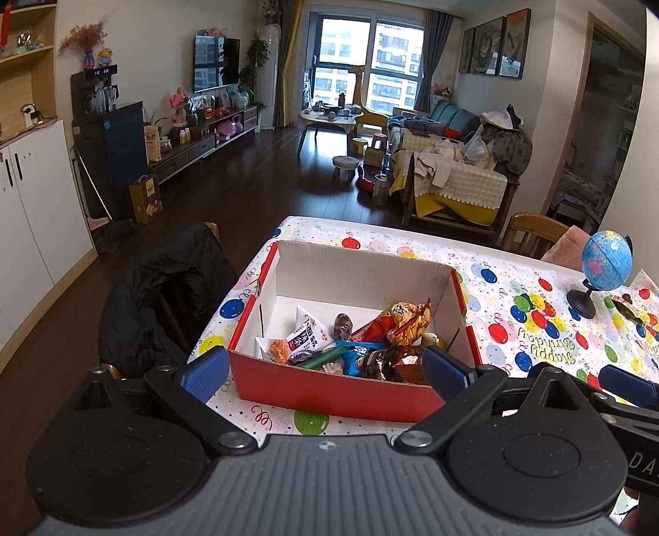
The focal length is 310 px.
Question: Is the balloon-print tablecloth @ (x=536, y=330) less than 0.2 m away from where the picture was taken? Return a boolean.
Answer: false

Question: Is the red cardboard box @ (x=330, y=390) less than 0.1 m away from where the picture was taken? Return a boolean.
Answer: false

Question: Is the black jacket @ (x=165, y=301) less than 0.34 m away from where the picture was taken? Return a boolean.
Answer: false

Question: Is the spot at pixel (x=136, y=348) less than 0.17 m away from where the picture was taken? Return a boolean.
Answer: false

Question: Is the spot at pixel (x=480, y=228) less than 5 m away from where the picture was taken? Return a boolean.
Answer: true

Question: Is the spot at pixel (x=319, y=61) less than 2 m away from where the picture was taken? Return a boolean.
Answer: false

